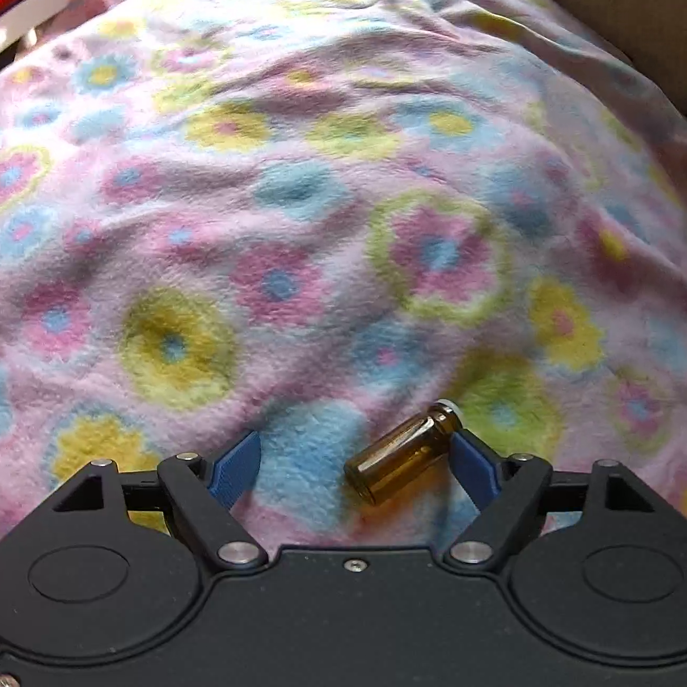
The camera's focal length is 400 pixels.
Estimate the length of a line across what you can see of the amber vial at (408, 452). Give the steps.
Actual size ≈ 1.9 cm
Endpoints: (392, 430), (422, 472)
Size in the image = √((422 − 392)² + (472 − 430)²) = 52 px
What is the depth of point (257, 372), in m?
0.16
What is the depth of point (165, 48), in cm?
24.7
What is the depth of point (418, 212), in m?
0.19
